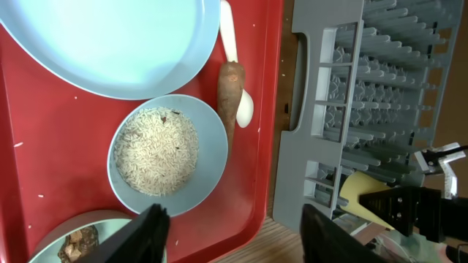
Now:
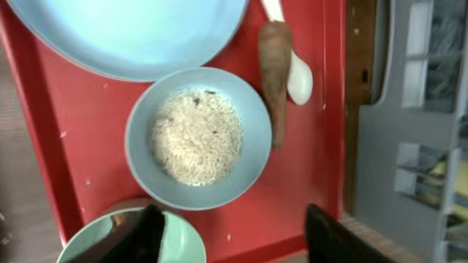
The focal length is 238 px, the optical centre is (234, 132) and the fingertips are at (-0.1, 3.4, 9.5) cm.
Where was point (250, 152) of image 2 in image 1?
[203, 166]
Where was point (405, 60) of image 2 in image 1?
[314, 102]
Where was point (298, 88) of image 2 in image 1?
[243, 114]
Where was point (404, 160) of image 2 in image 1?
[309, 173]
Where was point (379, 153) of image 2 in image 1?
[293, 168]
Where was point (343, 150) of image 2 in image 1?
[270, 165]
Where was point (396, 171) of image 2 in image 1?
[304, 181]
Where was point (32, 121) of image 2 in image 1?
out of view
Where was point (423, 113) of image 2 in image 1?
[322, 140]
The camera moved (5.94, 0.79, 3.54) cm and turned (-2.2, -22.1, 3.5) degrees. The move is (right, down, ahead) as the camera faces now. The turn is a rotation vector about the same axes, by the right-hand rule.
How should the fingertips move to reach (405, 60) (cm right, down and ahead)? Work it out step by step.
Same point in image 1: (314, 102)
Lens distortion: small, but the parallax is too slight for a reliable depth
Depth by eye: about 23.6 cm
Right of the camera: about 17.2 cm
Down from the camera: about -7.3 cm
Offset = (right, down, depth) - fingertips = (17.2, -7.3, 23.6) - (-0.1, 3.4, 9.5) = (17.3, -10.7, 14.1) cm
Between the fingers? no
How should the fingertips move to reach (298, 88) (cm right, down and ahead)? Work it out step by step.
Same point in image 1: (243, 114)
Lens distortion: small
Without the rotation = (243, 114) rotated by (2.2, 22.1, -3.5) degrees = (340, 99)
Parallax in x = 340 - 298 = 42 px
Pixels from centre = 340 - 234 = 106 px
Depth = (focal length * move right - pixels from centre * move ahead) / parallax = (238 * 5.94 - 106 * 3.54) / 42 = (1413.72 - 375.24) / 42 = 1038.48 / 42 = 24.7 cm
Right of the camera = (x - centre x) * depth / focal length = (298 - 234) * 24.7 / 238 = 6.6 cm
Down from the camera = (y - centre y) * depth / focal length = (88 - 132) * 24.7 / 238 = -4.6 cm
Offset = (right, down, depth) - fingertips = (6.6, -4.6, 24.7) - (-0.1, 3.4, 9.5) = (6.7, -8.0, 15.2) cm
Between the fingers? no
